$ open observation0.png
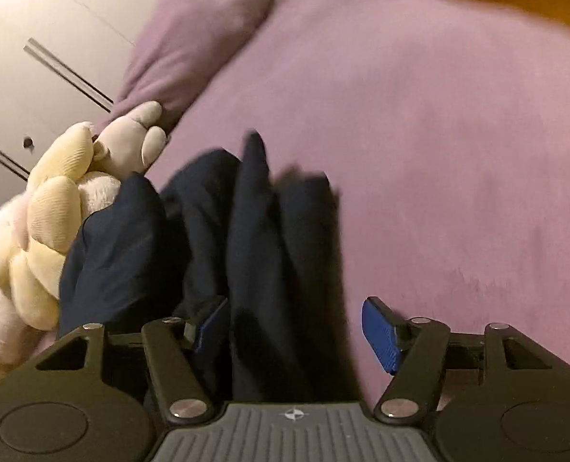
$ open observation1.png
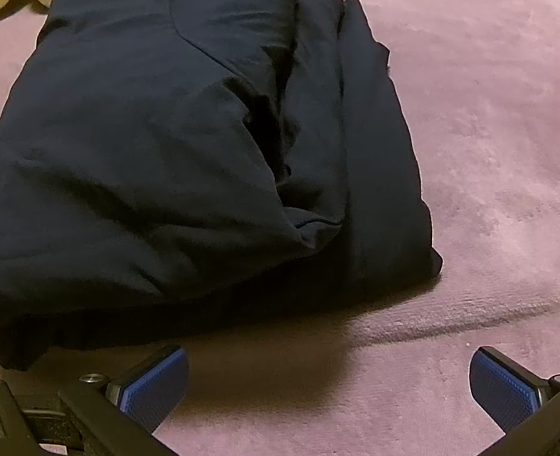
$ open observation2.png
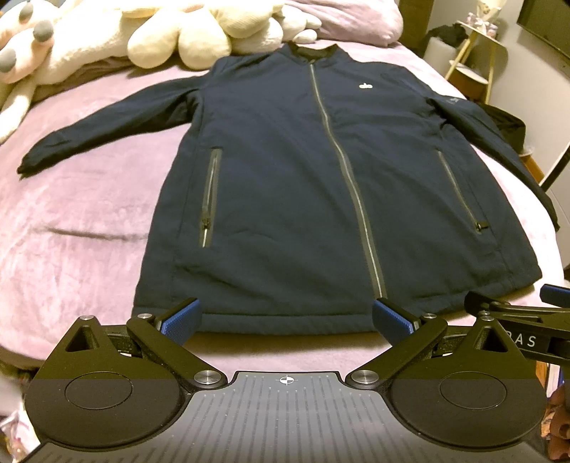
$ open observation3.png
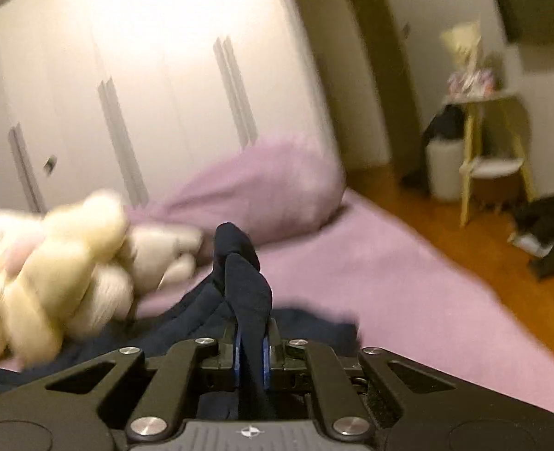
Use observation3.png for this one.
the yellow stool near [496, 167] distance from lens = 167.5 centimeters
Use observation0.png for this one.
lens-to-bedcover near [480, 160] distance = 16.7 centimeters
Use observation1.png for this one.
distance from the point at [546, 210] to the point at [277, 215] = 19.9 centimeters
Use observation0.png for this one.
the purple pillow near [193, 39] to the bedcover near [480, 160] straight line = 72.5 centimeters
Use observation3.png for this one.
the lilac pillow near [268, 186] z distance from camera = 81.3 centimeters
